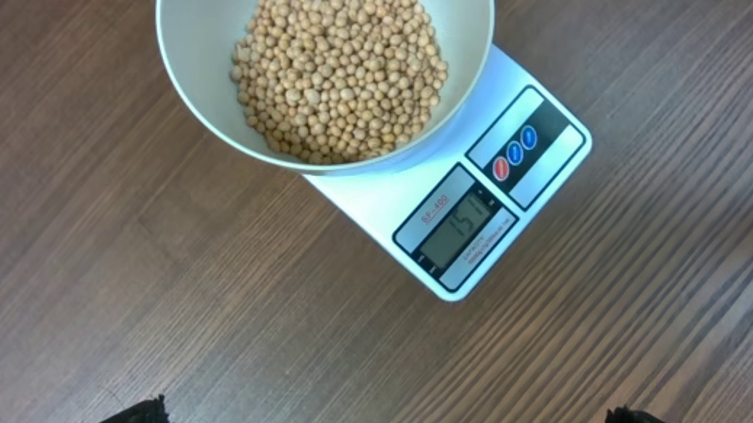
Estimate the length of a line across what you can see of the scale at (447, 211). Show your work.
True span ~ 15.0 cm
Edge pixels: (379, 243), (530, 75)
Apparent span = sqrt((530 - 379)**2 + (243 - 75)**2) = 226 px
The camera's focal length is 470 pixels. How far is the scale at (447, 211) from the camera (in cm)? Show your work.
Depth = focal length * true span / apparent span = 470 * 15.0 / 226 = 31.2 cm
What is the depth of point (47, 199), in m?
0.324
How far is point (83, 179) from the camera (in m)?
0.325
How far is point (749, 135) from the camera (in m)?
0.331
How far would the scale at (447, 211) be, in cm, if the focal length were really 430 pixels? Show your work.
Depth = focal length * true span / apparent span = 430 * 15.0 / 226 = 28.5 cm
